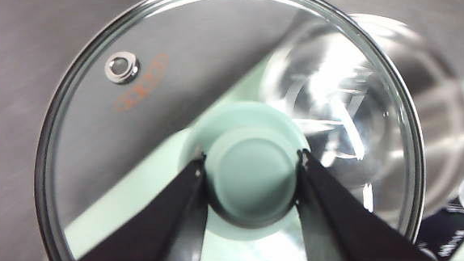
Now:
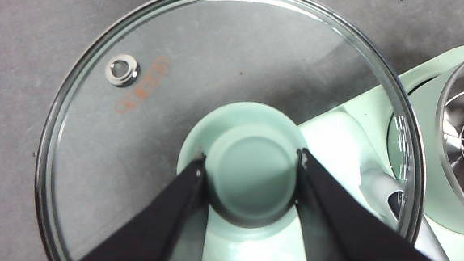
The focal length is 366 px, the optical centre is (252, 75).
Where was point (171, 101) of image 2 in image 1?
[34, 160]
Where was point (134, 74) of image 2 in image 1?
moved
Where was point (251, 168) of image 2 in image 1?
moved
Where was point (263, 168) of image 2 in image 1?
moved
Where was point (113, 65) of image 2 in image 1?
moved
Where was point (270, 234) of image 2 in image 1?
moved
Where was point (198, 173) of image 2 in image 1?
on the gripper
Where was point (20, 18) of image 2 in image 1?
out of view
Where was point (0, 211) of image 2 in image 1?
out of view
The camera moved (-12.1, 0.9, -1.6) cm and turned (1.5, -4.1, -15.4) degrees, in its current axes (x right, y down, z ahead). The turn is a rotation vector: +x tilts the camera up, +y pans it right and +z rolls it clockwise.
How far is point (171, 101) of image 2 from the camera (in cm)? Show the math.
Same point in image 1: (34, 160)
Lens distortion: small
With the camera's turn undone = (34, 160) rotated by (-1.5, 4.1, 15.4) degrees = (52, 111)
Parallax in x = 52 − 171 = -119 px
Pixels from centre = 52 − 252 = -200 px
Depth = (focal length × move right − pixels from centre × move ahead) / parallax = (366 × (-12.1) − (-200) × (-1.6)) / (-119) = (-4428.6 − 320) / (-119) = -4748.6 / (-119) = 39.9 cm
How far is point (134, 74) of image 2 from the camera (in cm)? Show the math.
Same point in image 1: it moved, so can't triangulate
Depth ≈ 16.2 cm
